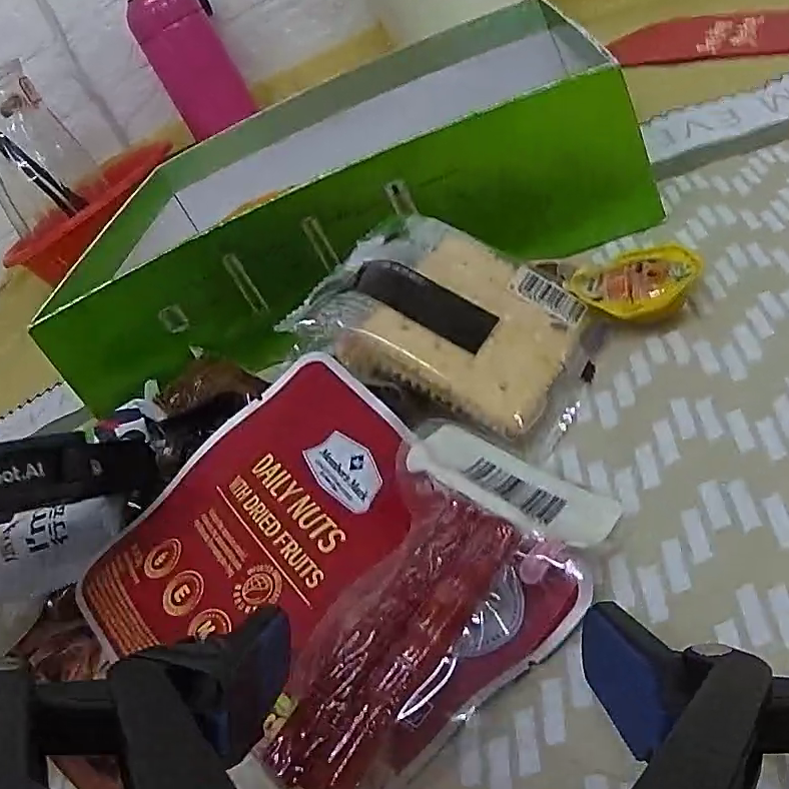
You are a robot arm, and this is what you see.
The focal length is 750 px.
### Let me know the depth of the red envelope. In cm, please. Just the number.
41.1

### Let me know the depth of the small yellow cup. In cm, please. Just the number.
23.1

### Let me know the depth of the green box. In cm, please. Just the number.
27.5

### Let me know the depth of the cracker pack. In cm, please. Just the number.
22.1

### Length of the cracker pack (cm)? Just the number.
8.7

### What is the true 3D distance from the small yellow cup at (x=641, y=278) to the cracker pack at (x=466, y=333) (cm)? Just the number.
6.1

